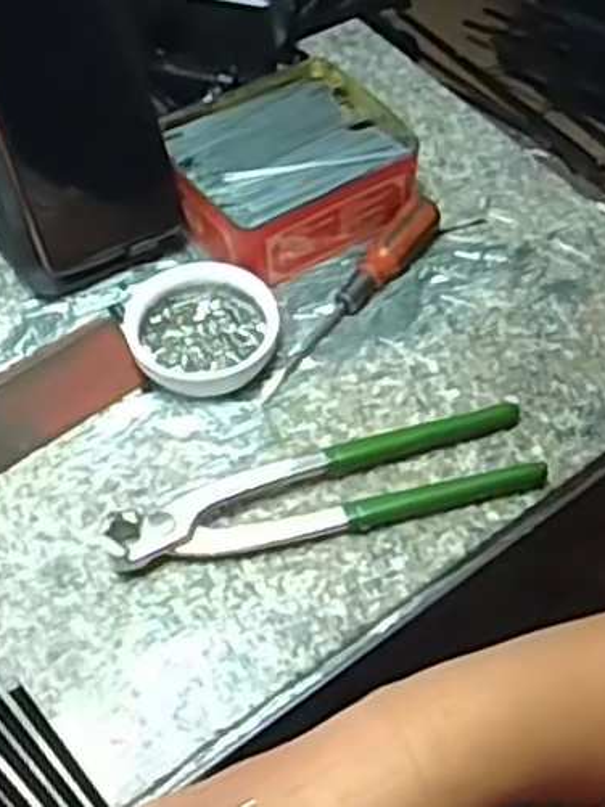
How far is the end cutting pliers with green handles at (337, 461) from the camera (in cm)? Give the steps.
Opposite edges: (114, 570), (545, 463)
Real size across the line of sight: about 20.1 cm
Size in pixels = sqrt((545 - 114)^2 + (570 - 463)^2) = 444 px
Focal length: about 1020 px
Distance from the camera = focal length * real size / size in pixels = 1020 * 20.1 / 444 = 46.2 cm
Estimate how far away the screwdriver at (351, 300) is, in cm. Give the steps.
Opposite edges: (434, 201), (263, 406)
Real size across the line of sight: about 13.8 cm
Size in pixels = sqrt((434 - 263)^2 + (406 - 201)^2) = 267 px
Distance from the camera = focal length * real size / size in pixels = 1020 * 13.8 / 267 = 52.7 cm
